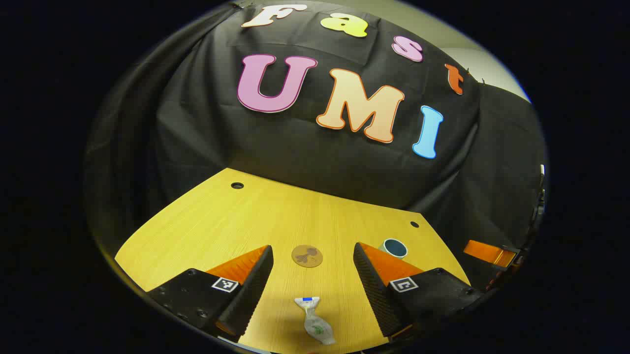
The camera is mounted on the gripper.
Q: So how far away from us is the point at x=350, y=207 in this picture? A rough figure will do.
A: about 69 cm
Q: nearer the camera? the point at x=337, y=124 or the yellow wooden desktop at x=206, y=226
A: the yellow wooden desktop at x=206, y=226
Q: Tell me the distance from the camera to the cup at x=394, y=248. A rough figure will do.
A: about 37 cm
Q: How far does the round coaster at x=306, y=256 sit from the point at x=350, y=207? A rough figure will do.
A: about 38 cm
